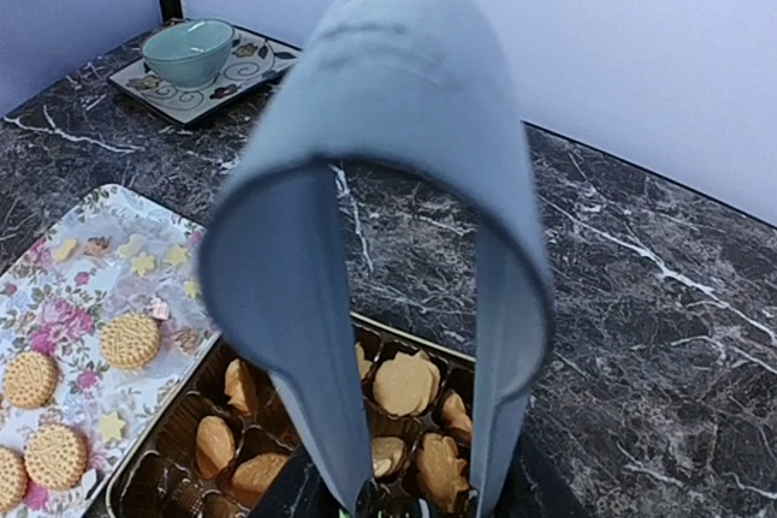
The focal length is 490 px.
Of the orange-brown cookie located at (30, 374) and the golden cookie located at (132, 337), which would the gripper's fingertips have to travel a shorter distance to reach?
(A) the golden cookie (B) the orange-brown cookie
(A) the golden cookie

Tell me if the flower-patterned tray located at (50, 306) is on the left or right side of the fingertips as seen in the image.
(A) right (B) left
(B) left

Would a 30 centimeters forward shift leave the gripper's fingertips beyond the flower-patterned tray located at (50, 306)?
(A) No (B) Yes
(B) Yes

